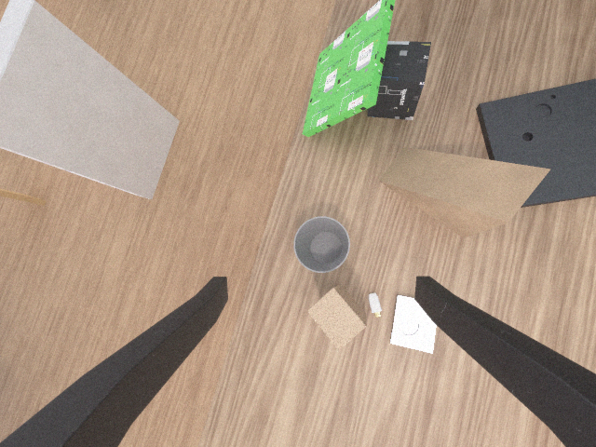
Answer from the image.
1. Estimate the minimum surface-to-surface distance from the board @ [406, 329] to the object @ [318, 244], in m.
0.089
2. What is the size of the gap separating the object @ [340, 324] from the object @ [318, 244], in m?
0.020
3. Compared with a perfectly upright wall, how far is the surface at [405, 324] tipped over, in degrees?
90
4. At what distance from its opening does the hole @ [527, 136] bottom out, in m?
0.008
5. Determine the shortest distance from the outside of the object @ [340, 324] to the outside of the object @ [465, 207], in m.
0.158
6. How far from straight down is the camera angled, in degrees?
16
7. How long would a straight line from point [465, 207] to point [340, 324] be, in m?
0.188
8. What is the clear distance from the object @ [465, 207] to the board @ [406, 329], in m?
0.096
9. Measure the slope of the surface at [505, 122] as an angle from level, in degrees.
0
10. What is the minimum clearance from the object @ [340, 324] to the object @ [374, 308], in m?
0.008
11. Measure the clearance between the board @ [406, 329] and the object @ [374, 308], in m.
0.016
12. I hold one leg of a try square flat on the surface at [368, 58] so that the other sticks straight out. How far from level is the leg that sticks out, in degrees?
43
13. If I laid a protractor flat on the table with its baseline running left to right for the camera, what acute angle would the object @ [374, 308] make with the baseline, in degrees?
77
